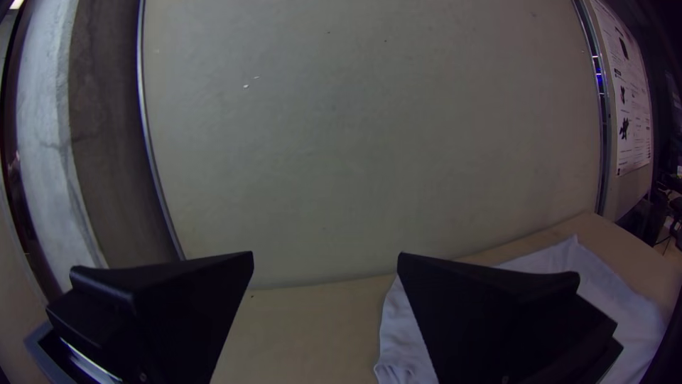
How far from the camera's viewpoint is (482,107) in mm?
455

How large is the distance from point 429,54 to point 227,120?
45.2cm

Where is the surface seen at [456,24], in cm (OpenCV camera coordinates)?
(29.8, -38.9, 39.9)

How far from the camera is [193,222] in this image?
1.772ft

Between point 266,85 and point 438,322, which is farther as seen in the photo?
point 266,85

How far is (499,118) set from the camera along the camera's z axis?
0.460m

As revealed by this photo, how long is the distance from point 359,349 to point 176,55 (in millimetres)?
701

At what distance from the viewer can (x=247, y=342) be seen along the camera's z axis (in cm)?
37.2

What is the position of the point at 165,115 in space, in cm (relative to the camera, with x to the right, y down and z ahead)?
(-37.5, -18.7, 46.5)

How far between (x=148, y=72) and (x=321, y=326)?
686 mm

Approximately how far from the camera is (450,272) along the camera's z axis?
0.067 metres

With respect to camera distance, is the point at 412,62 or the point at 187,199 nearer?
the point at 412,62

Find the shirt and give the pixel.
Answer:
(618, 291)

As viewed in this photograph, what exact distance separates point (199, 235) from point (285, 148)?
1.017 ft

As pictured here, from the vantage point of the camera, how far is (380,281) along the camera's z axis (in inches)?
19.45

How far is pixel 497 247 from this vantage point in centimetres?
50.5

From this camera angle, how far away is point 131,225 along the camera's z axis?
0.445 m

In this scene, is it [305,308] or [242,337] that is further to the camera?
[305,308]
